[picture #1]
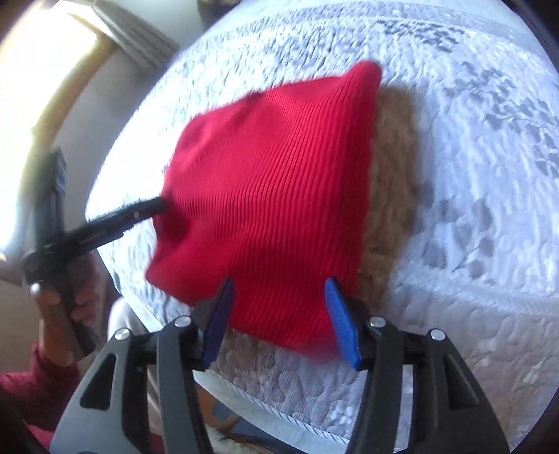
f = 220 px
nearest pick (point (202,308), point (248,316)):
point (202,308)
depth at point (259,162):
16.5 cm
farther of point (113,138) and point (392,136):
point (113,138)
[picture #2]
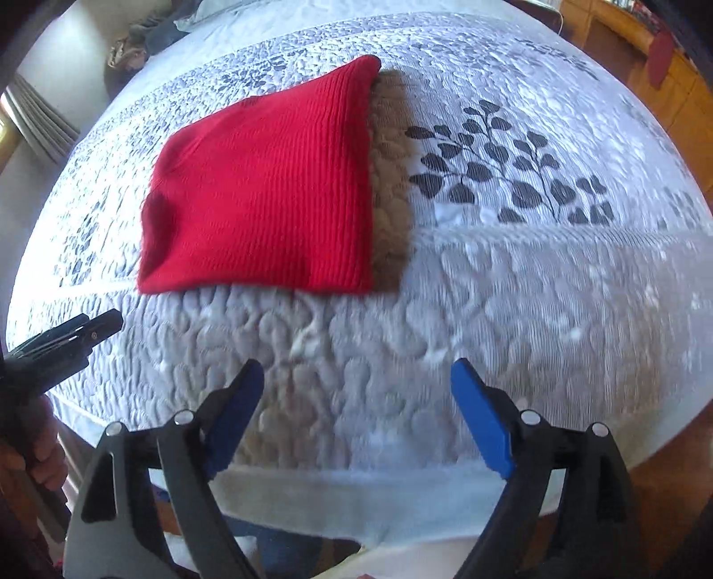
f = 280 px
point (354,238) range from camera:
15.4 cm
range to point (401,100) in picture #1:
18.0 cm
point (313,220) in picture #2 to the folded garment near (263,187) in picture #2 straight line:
5.1 cm
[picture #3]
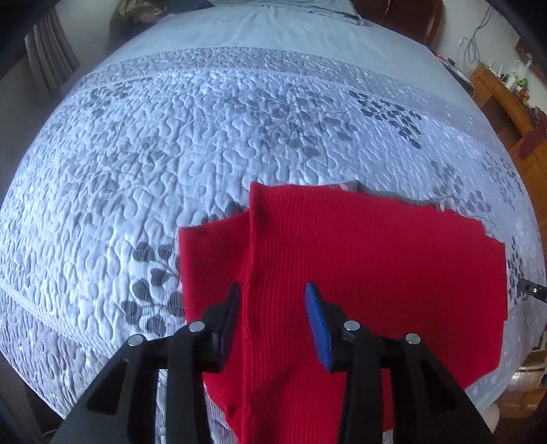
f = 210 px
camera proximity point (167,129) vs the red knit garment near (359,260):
the red knit garment near (359,260)
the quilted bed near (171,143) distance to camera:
24.0 cm
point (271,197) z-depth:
21.6 cm
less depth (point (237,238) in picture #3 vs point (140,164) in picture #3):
point (237,238) in picture #3
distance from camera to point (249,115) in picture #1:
22.2 cm
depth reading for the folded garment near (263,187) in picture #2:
17.4 cm
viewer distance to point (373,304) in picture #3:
17.6 cm
